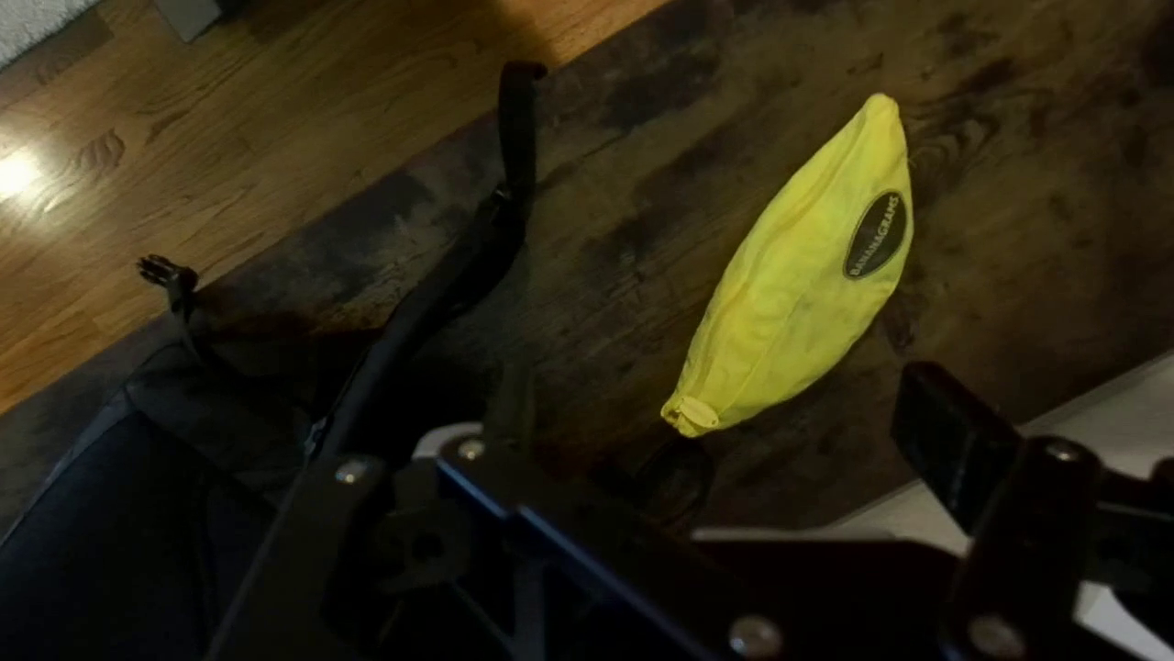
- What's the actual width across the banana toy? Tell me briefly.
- The banana toy: about 9 cm.
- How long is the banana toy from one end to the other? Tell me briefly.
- Maybe 20 cm.
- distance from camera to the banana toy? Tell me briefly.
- The camera is 37 cm from the banana toy.
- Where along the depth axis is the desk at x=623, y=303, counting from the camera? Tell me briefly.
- Roughly 42 cm.
